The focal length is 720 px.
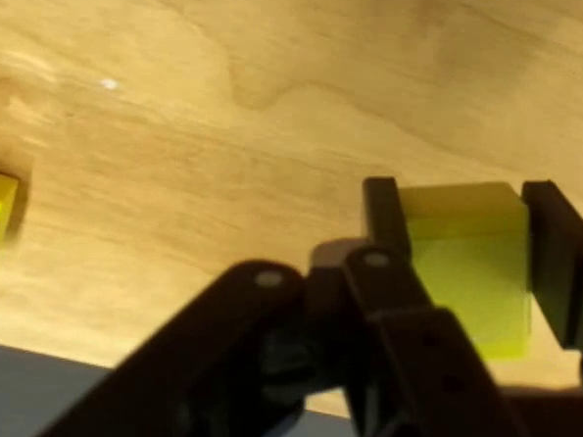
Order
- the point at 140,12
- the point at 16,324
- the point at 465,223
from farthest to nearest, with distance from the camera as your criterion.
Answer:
the point at 16,324 → the point at 140,12 → the point at 465,223

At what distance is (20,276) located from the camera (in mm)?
311

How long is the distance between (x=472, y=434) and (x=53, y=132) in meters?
0.22

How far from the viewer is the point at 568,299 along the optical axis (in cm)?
13.7

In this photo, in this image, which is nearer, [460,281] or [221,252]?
[460,281]

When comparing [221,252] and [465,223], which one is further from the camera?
[221,252]

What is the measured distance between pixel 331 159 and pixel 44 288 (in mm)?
137

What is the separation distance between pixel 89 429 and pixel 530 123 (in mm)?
214

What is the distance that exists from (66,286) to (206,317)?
22.0 cm

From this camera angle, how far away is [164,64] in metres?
0.25

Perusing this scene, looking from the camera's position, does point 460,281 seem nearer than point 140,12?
Yes

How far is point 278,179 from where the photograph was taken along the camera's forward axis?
0.914 feet

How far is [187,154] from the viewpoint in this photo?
0.894 feet

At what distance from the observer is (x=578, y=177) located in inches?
10.84

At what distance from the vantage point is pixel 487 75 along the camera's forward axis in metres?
0.25

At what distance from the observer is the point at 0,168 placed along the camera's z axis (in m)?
0.28

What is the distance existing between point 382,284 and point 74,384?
274 mm

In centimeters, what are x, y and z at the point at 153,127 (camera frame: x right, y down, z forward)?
(-5.0, -3.3, 26.6)

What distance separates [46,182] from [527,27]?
0.612ft

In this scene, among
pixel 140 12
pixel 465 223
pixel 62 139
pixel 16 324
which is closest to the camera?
pixel 465 223

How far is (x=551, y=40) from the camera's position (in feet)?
0.79

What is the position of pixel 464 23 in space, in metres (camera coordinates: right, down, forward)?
(0.059, -0.066, 0.237)

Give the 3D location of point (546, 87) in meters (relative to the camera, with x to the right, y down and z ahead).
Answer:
(0.092, -0.047, 0.251)
